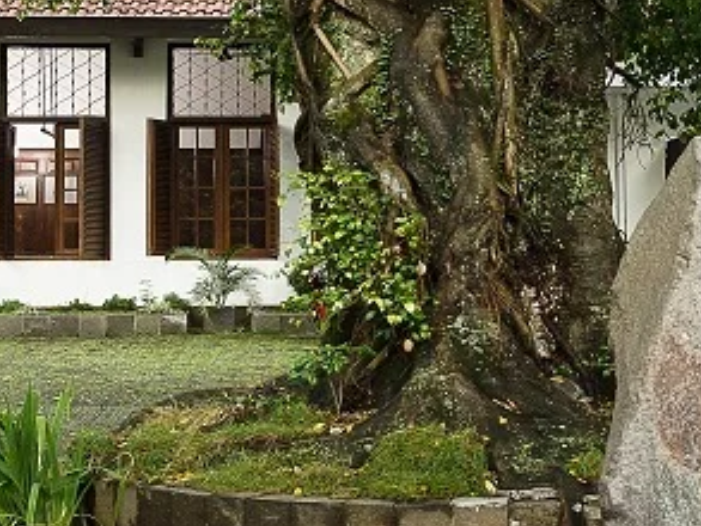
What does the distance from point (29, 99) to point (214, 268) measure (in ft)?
10.2

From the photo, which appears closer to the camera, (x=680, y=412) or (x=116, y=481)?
(x=680, y=412)

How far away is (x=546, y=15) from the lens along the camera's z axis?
21.7 ft

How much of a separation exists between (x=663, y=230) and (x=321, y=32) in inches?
130

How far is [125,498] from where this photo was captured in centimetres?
590

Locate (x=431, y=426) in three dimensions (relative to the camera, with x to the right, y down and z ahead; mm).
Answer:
(263, 527, 5875)

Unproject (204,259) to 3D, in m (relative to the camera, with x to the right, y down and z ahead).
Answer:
(-1.60, -0.04, 19.99)

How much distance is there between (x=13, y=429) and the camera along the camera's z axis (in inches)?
229

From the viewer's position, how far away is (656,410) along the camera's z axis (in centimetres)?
332

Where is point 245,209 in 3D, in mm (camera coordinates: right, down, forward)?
(-1206, -620, 20867)

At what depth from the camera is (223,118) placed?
2087cm

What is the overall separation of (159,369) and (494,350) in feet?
29.7

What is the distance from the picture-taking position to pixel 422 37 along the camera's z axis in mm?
6582

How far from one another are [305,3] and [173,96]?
559 inches

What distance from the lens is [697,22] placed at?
8224 mm

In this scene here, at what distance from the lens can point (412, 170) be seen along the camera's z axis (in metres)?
6.50

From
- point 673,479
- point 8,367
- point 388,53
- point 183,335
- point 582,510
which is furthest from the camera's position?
point 183,335

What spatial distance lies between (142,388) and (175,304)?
6.49 m

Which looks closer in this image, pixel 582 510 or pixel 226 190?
pixel 582 510

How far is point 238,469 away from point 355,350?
867 millimetres

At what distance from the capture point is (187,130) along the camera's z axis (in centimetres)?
2092

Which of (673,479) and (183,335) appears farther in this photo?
(183,335)

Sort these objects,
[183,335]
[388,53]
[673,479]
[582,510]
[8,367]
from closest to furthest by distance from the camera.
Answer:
[673,479], [582,510], [388,53], [8,367], [183,335]
